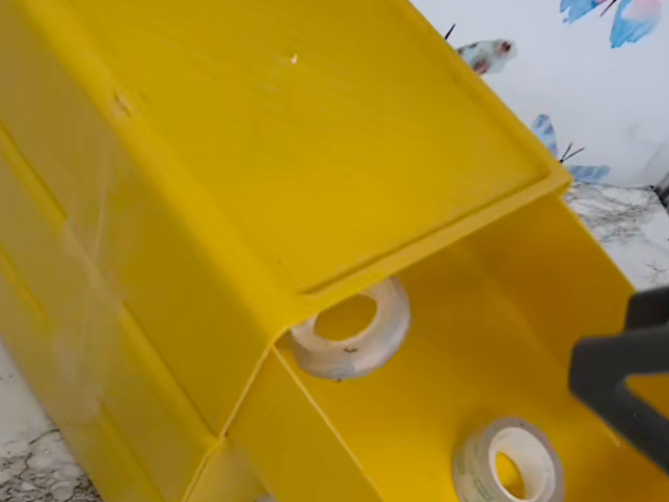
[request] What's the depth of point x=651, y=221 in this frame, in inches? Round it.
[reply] Approx. 32 inches
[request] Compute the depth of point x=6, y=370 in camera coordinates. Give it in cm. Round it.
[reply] Approx. 40 centimetres
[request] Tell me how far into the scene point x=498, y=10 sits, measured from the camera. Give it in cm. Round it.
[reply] Approx. 67 centimetres
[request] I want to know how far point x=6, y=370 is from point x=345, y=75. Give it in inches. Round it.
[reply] Approx. 10 inches
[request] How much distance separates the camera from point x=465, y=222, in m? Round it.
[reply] Approx. 0.29 metres
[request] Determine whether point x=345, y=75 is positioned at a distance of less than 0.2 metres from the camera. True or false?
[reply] False
